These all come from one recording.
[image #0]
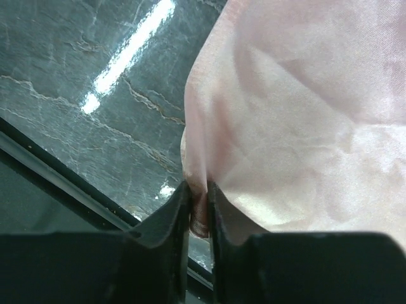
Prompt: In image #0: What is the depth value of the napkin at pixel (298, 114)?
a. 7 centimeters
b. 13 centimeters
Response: b

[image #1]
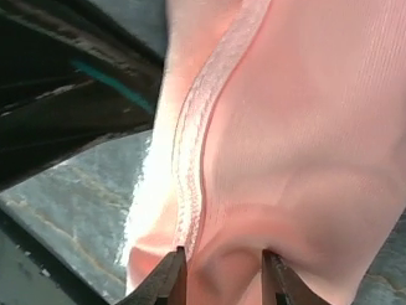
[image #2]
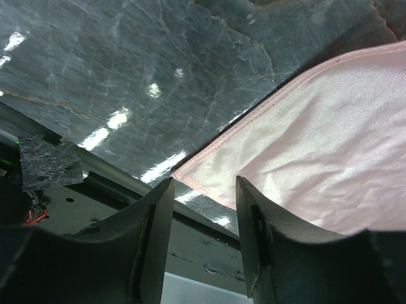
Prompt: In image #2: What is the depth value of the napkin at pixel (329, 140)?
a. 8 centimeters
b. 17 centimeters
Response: b

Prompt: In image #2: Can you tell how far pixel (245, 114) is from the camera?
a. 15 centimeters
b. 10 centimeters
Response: a

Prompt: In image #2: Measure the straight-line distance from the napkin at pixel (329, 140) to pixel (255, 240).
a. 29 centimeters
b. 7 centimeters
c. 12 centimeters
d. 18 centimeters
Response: c

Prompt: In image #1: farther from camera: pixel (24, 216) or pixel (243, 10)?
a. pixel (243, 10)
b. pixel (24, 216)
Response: b

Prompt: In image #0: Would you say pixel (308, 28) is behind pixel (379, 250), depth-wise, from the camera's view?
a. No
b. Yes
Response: b

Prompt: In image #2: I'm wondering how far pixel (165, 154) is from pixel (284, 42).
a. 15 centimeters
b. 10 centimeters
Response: b

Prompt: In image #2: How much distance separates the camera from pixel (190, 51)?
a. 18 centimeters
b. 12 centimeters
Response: b

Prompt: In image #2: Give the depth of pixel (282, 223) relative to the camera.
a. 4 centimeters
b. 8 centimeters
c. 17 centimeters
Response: b

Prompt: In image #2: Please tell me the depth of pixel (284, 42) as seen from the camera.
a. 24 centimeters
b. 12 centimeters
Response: b

